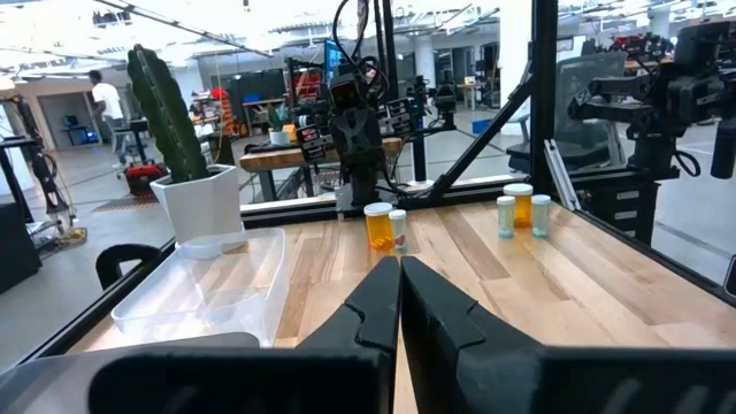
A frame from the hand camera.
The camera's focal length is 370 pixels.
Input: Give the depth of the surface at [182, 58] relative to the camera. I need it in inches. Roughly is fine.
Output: 170 inches.
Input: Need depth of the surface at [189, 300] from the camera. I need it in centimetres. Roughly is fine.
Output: 52 centimetres.
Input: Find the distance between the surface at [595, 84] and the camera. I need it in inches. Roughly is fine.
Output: 36 inches.
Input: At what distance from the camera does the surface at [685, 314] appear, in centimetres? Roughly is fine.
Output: 37 centimetres.
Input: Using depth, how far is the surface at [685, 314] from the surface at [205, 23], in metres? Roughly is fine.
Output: 4.95 metres.
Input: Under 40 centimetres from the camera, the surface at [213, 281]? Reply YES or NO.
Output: NO.
